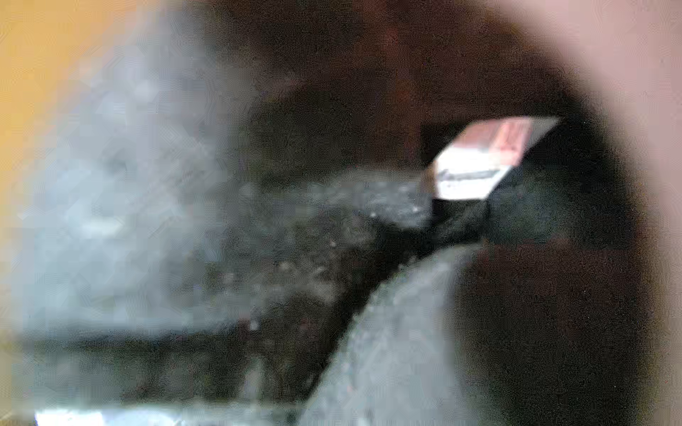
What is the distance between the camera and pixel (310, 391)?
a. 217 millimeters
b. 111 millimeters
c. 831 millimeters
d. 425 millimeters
b
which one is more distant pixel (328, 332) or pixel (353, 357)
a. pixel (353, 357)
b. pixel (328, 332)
b
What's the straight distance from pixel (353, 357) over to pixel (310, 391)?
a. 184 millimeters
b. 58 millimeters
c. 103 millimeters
b
